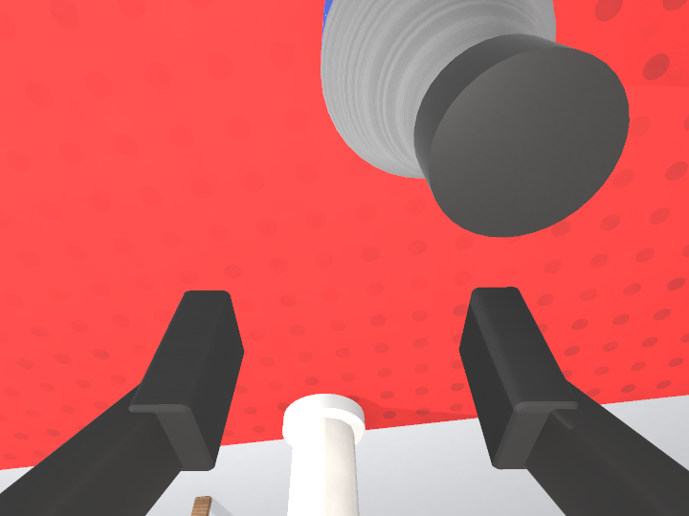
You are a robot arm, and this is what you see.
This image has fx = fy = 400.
(1) From this vantage point, how far off is the bottle @ column 482, row 114?
Solution: 5.8 centimetres
(2) The spot at pixel column 235, row 125 is how far from the camera?
Solution: 26.0 centimetres
(3) The spot at pixel column 203, row 277 is how far from the camera?
Solution: 33.1 centimetres
(4) does the spot at pixel column 439, row 70 sit further than 10 centimetres away from the lens
Solution: no
